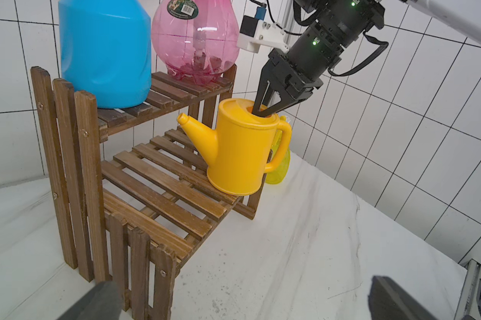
The yellow watering can at column 238, row 150 sits 25.9 centimetres from the gripper's fingertips.
